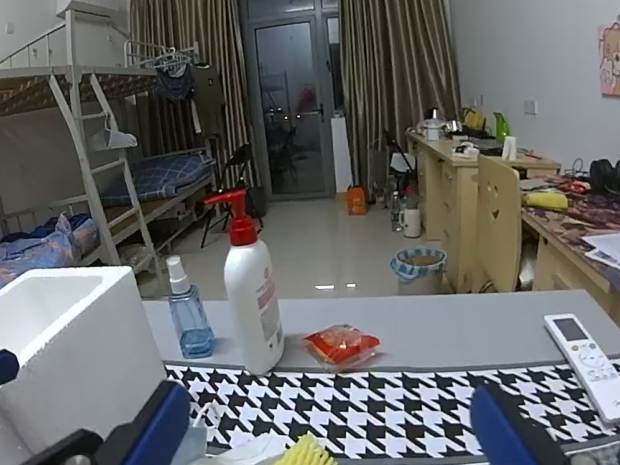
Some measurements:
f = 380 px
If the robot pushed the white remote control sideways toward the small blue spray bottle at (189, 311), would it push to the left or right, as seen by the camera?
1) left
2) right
1
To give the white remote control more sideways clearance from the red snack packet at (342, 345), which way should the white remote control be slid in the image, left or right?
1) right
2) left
1
